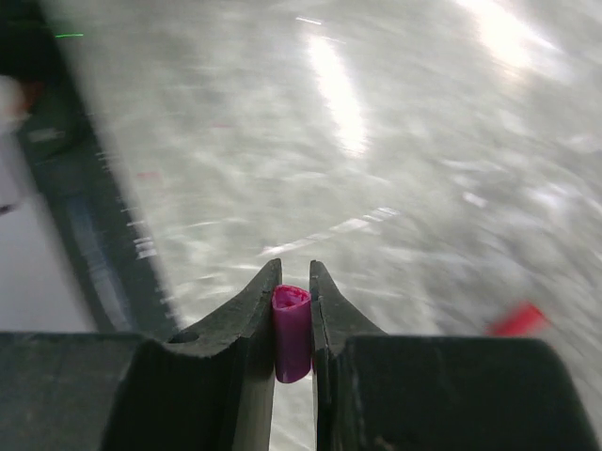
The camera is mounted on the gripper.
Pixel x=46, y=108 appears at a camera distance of 31.9 centimeters.
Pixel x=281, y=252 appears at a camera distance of 26.0 centimeters.
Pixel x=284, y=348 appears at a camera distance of 11.0 centimeters.
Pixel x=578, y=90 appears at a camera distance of 17.2 centimeters.
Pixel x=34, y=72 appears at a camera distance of 31.0 centimeters.
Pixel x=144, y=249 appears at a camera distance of 31.8 centimeters.
